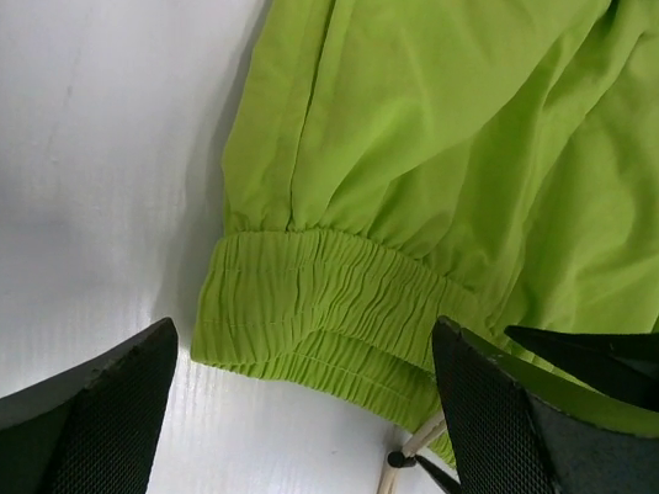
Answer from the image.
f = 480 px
Prompt: Tell me how far into the scene the spot at (372,100) sits, measured from the camera.
Response: Approximately 0.195 metres

Prompt: More than 0.1 metres between the camera and the spot at (210,361)?
Response: Yep

Prompt: the depth at the spot at (561,233)?
Response: Approximately 0.327 metres

Prompt: I need to know which is nearer the camera, the spot at (44,387) or the spot at (365,44).
Response: The spot at (44,387)

